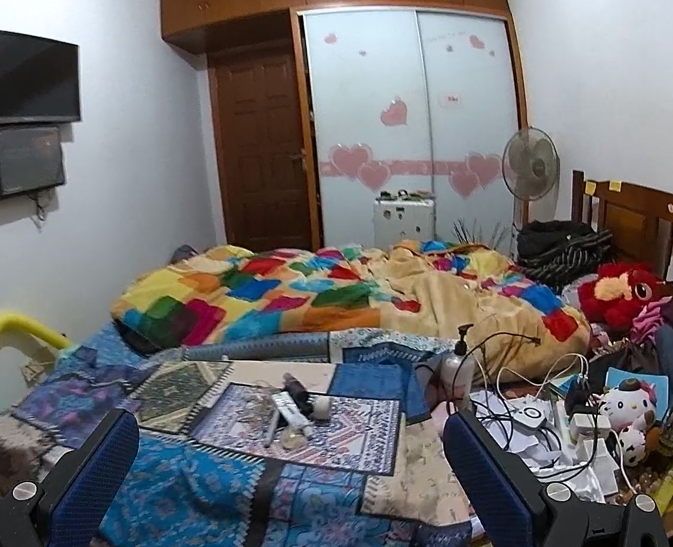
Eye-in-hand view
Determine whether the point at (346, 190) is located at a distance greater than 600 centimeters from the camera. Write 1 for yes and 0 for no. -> 0
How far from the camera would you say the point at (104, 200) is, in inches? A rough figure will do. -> Approx. 63 inches.
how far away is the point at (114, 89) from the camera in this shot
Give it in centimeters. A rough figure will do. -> Approx. 159 centimeters.
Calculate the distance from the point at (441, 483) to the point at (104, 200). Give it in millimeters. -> Approx. 1910 millimeters.
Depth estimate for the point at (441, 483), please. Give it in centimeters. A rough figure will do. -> Approx. 44 centimeters.
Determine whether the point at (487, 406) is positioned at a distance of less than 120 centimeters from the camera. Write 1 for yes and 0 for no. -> 1
